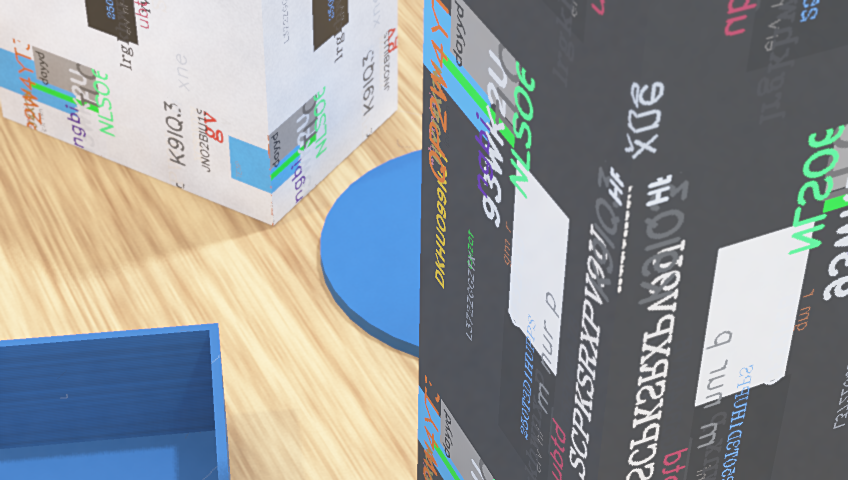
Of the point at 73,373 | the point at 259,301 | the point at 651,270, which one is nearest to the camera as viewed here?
the point at 651,270

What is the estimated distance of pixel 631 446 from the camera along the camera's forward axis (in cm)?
31.0

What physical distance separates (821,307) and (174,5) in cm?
21.2

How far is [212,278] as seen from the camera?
47.0cm

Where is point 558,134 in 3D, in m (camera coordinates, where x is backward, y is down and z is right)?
(-0.289, -0.017, 0.022)

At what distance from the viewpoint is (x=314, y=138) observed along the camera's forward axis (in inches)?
19.27

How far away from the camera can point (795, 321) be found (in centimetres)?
30.9

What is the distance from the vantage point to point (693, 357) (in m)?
0.303

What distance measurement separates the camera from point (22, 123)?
1.707ft

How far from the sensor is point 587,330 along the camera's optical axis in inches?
11.76

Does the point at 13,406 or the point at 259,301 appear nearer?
the point at 13,406

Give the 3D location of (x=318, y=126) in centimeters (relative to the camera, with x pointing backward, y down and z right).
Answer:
(-48.9, -3.1, -2.9)

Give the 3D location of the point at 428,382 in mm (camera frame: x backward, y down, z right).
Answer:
(-384, 31, 1)

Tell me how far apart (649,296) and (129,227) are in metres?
0.230

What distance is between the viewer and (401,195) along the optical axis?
49.2 centimetres

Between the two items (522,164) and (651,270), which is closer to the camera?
(651,270)

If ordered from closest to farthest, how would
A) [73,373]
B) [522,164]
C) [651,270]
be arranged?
[651,270], [522,164], [73,373]

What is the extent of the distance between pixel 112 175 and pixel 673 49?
0.276m

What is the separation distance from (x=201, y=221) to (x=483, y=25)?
0.653ft

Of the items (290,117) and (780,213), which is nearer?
(780,213)

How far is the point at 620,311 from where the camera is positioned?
28.7 cm

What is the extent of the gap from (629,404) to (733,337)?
2.1 cm

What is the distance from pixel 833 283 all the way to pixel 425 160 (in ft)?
0.279
